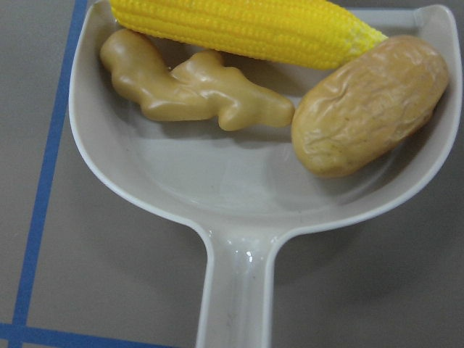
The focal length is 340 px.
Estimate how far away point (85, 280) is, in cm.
22.2
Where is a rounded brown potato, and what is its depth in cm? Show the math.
Pixel: (384, 94)
Edge pixels: (295, 153), (443, 59)
Apparent span = sqrt((443 - 295)**2 + (153 - 59)**2) = 175 px
True span ~ 8.8 cm
Distance = focal length * true span / apparent span = 340 * 8.8 / 175 = 17.1 cm
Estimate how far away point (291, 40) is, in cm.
19.5
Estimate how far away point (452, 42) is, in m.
0.20
